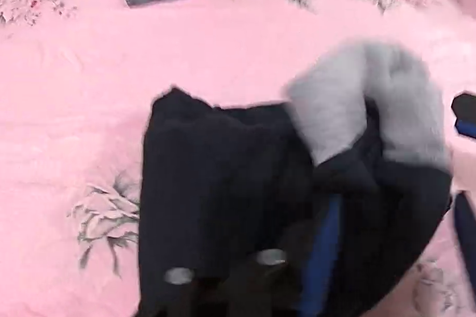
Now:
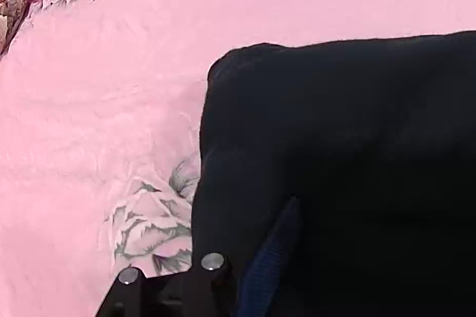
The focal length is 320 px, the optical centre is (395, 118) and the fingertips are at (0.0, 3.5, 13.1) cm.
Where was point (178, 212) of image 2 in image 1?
[122, 207]
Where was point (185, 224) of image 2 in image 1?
[128, 215]
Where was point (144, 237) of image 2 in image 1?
[100, 225]
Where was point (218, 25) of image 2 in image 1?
[141, 67]
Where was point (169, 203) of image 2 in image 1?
[115, 201]
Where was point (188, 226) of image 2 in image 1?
[130, 216]
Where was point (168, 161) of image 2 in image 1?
[111, 172]
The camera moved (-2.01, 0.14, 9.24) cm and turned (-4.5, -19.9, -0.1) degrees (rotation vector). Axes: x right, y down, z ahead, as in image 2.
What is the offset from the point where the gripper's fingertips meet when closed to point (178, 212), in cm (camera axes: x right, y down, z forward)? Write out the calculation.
Match in image 1: (122, 207)
Lens distortion: too large to triangulate
Depth ≈ 12.8 cm
Right of the camera ≈ -10.9 cm
Down from the camera ≈ 4.8 cm
Offset = (right, down, depth) - fingertips = (-10.9, 4.8, 12.8) - (0.0, 3.5, 13.1) = (-10.9, 1.3, -0.3) cm
Between the fingers? no
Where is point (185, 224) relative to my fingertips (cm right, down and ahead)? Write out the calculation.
Match in image 1: (128, 215)
Lens distortion: too large to triangulate
Depth ≈ 12.5 cm
Right of the camera ≈ -10.2 cm
Down from the camera ≈ 5.2 cm
Offset = (right, down, depth) - fingertips = (-10.2, 5.2, 12.5) - (0.0, 3.5, 13.1) = (-10.2, 1.7, -0.6) cm
Between the fingers? no
